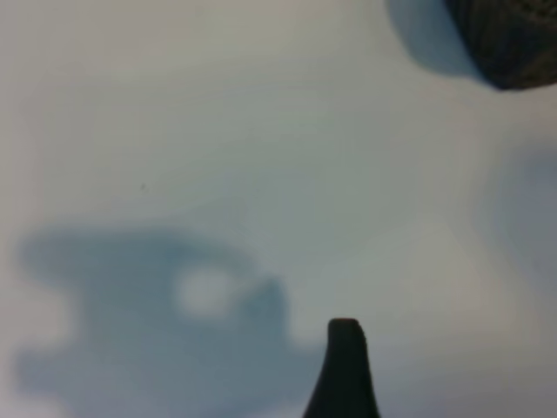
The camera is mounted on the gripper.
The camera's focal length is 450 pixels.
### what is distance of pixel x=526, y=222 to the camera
13.1 inches

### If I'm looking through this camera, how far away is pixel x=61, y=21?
14.7 inches

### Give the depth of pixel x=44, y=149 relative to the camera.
13.3 inches

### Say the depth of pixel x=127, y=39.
14.6 inches

